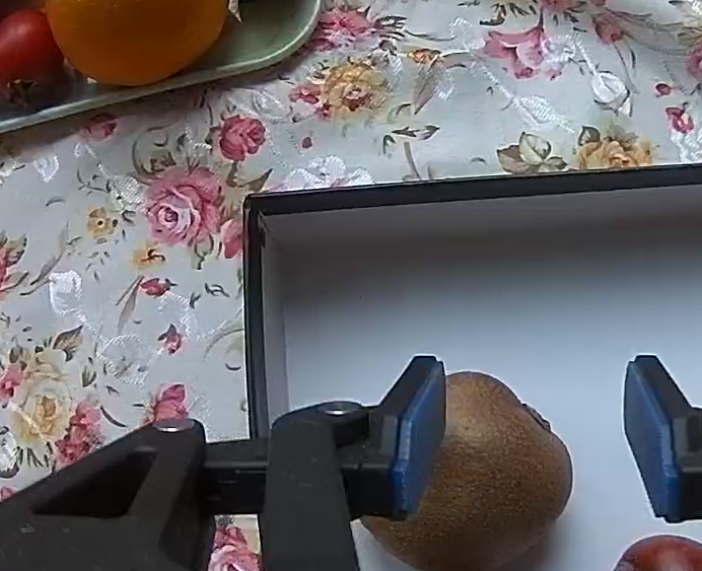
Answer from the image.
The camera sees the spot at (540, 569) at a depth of 7.9 in.
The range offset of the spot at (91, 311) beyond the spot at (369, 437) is 4.9 in.
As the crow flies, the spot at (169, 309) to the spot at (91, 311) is 1.1 in.
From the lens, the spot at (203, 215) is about 9.5 in away.
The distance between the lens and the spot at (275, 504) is 3.2 in.
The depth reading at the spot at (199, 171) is 9.6 in.
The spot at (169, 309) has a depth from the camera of 9.2 in.
